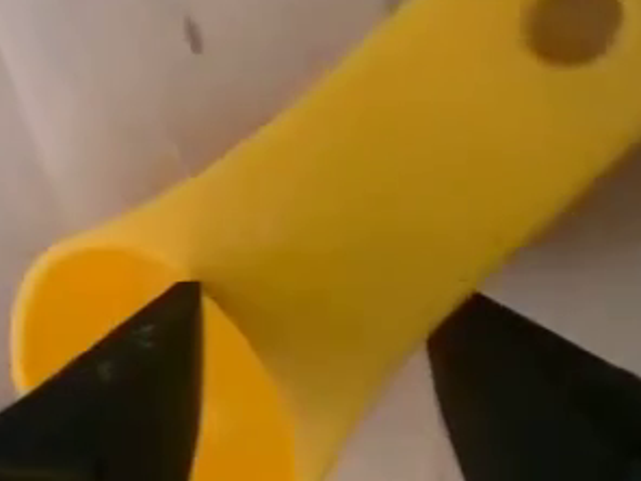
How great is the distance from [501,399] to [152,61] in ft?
0.28

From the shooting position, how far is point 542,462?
8.0 centimetres

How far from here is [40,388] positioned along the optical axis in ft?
0.23

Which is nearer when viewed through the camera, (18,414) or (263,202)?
(18,414)

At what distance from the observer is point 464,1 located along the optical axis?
0.277 feet

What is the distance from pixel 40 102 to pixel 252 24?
0.205 feet

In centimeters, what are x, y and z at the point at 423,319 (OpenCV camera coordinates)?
(1.3, 1.0, 9.1)

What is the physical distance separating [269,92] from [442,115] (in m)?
0.04

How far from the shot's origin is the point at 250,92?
12.1 cm

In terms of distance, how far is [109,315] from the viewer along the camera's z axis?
126 mm

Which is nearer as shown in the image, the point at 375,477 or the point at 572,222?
the point at 572,222

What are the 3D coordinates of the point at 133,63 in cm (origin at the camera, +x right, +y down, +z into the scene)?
(-3.6, -3.4, 13.0)

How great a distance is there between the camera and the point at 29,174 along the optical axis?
6.48 inches

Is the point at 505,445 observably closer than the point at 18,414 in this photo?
No

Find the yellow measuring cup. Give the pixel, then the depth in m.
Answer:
(390, 209), 0.089 m

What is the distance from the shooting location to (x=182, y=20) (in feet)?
0.39

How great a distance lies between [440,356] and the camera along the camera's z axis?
110 mm

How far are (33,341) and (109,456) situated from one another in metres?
0.08
